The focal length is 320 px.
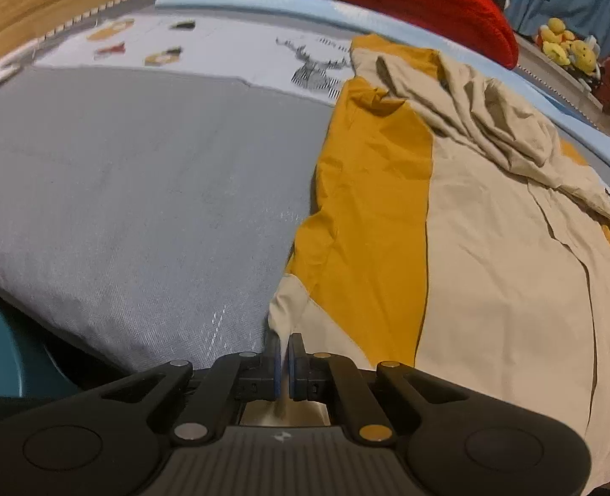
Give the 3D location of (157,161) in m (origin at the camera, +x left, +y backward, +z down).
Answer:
(0.137, -0.266, -0.083)

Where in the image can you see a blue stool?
(6, 349)

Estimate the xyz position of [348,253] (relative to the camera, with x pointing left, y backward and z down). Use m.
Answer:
(-0.031, -0.229, 0.004)

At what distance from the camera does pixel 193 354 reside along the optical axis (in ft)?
0.582

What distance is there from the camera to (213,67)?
39.3 cm

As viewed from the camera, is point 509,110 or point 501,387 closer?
point 501,387

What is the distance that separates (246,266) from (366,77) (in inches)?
13.51

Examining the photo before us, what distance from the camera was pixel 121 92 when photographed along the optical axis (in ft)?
1.078

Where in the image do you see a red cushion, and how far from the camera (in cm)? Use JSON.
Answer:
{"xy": [429, 11], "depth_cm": 64.9}

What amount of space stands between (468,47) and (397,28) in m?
0.246

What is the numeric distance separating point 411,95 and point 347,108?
0.118 metres

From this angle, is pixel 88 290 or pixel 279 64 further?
pixel 279 64

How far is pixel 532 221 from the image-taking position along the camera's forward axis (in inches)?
12.37

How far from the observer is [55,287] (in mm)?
178

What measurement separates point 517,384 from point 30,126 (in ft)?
1.957

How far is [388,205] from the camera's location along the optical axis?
10.56 inches

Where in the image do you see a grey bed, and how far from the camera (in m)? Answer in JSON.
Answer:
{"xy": [124, 192], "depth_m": 0.238}

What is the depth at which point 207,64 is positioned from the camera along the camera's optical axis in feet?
1.300

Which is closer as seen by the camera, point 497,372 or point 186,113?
point 497,372

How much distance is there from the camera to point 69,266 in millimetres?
190
